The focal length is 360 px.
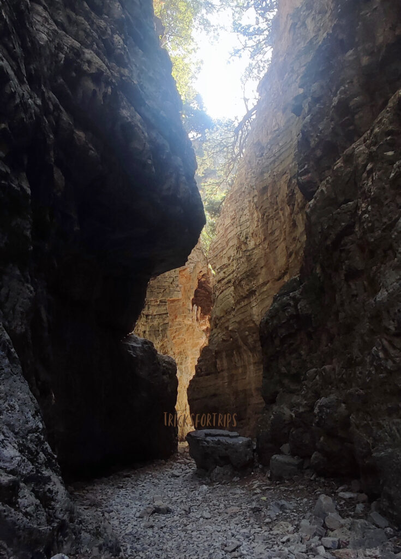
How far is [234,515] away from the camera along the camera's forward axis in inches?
209

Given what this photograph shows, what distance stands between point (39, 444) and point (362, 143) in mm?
6143

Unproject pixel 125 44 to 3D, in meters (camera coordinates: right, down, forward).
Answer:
(-1.72, -5.36, 8.32)

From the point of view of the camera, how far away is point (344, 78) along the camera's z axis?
678 cm

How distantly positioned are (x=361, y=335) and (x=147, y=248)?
654cm

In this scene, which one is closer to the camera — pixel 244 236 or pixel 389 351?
pixel 389 351

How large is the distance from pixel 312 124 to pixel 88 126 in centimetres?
458

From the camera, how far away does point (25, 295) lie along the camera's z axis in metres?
4.73

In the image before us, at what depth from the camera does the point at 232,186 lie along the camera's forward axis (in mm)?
16281

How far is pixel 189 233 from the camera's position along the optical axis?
10477 mm

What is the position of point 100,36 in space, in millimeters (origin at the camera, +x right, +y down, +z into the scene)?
(-2027, -4925, 7398)

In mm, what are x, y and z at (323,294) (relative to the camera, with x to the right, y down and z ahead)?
(2399, 292, 7090)

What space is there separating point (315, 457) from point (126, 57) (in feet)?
28.8

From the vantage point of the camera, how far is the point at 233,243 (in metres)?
14.9

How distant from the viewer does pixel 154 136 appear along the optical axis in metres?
8.34

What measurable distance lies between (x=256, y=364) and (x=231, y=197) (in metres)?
7.64

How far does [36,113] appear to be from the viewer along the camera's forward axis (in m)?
5.07

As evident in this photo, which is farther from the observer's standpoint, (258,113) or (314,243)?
(258,113)

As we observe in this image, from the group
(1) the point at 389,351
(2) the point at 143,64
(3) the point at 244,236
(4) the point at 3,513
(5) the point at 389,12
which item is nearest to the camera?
(4) the point at 3,513

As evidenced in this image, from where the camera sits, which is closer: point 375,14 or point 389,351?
point 389,351

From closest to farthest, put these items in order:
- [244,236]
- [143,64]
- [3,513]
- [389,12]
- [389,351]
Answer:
[3,513] < [389,351] < [389,12] < [143,64] < [244,236]

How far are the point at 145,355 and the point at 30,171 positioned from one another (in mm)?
7260

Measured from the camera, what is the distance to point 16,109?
4.56 meters
